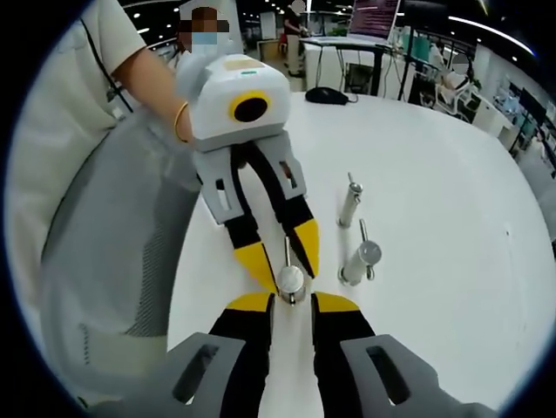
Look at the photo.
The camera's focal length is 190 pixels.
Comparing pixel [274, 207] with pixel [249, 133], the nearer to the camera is pixel [249, 133].
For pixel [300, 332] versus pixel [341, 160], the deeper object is pixel [341, 160].
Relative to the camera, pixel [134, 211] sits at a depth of twenty-one centimetres.
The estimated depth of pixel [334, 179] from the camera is twenty-five centimetres.
